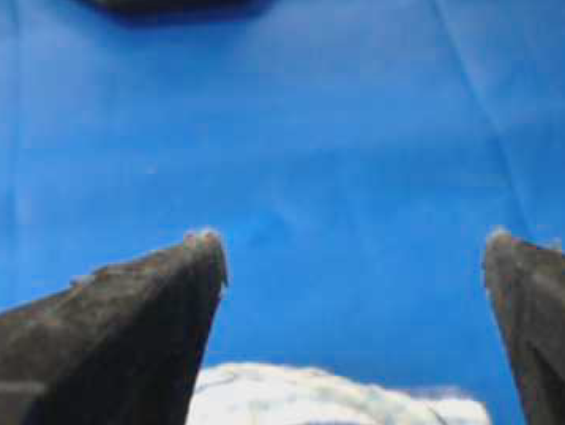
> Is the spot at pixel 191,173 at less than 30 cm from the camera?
no
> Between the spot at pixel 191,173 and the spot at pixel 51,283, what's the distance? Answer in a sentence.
In the real scene, the spot at pixel 191,173 and the spot at pixel 51,283 are separated by 10.6 cm, point to point.
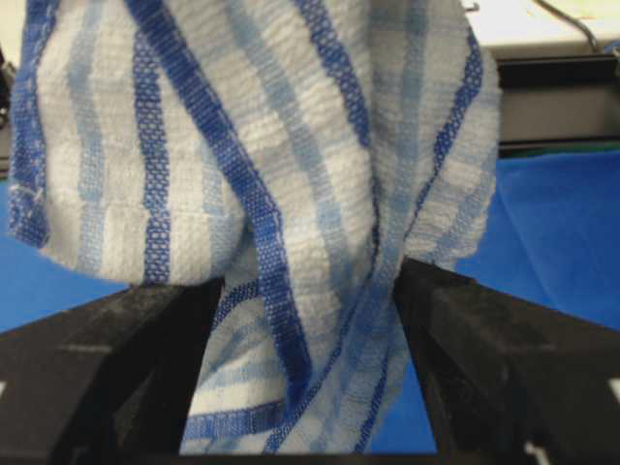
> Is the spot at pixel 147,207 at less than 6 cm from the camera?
no
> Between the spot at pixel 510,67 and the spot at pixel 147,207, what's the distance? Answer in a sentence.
In the real scene, the spot at pixel 510,67 and the spot at pixel 147,207 are separated by 66.4 cm, point to point.
